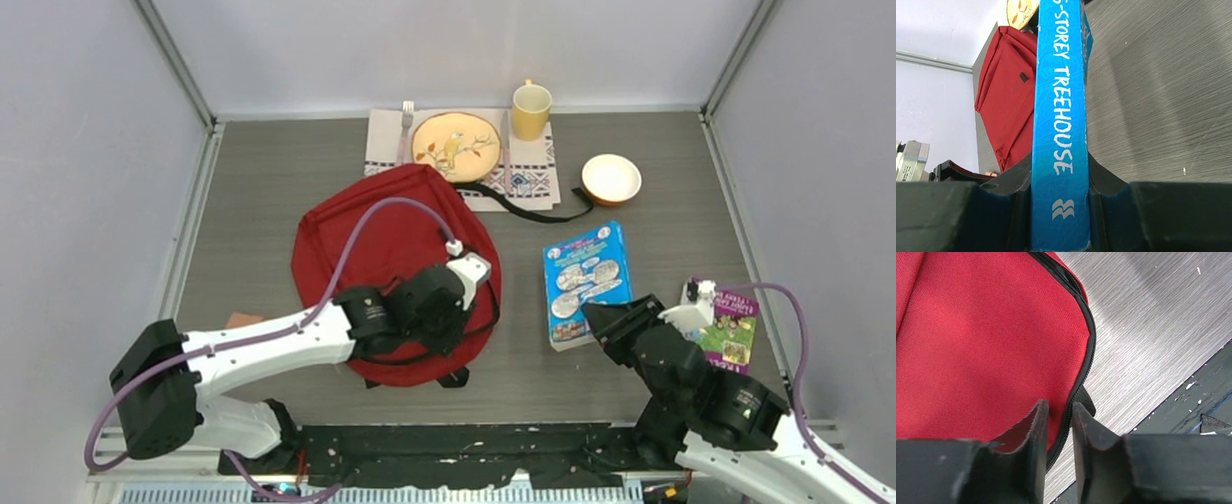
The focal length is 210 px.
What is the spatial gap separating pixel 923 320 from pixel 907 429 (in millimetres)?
103

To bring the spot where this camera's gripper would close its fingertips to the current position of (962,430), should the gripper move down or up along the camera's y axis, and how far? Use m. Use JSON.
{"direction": "down", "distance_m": 0.029}

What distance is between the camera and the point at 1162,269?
23.2 centimetres

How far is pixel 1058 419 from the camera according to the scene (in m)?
0.154

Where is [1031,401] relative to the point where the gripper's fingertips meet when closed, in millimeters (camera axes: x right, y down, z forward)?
(-24, 0, 20)

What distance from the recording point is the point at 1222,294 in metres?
0.248

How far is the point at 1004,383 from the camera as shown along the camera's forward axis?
178mm

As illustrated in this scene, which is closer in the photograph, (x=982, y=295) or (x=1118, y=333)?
(x=982, y=295)

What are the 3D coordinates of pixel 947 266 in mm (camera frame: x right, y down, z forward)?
(-98, -94, 171)

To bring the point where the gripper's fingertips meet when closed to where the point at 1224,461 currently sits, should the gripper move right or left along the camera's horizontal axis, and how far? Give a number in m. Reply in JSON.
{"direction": "right", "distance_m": 0.029}

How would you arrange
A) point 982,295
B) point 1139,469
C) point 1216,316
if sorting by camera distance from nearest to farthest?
1. point 1139,469
2. point 982,295
3. point 1216,316

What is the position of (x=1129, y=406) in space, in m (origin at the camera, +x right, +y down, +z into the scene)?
(0.081, 0.034, 0.259)

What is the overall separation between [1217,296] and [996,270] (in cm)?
25.4

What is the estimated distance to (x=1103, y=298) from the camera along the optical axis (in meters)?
0.229

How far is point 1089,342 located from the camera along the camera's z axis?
0.495 ft

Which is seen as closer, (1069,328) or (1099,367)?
(1069,328)

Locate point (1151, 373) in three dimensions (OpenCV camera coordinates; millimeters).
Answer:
(108, -6, 255)

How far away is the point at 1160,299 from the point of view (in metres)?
0.238

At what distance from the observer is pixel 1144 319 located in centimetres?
24.0

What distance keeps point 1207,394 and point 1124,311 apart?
0.528 ft

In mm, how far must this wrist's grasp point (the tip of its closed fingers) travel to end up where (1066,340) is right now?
47

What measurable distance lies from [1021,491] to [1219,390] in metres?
0.308

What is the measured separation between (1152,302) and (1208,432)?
19.3cm

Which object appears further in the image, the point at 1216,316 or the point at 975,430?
the point at 1216,316

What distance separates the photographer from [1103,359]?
9.54 inches

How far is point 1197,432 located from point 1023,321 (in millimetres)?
269

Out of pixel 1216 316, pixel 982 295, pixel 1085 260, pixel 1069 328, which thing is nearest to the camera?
pixel 1069 328
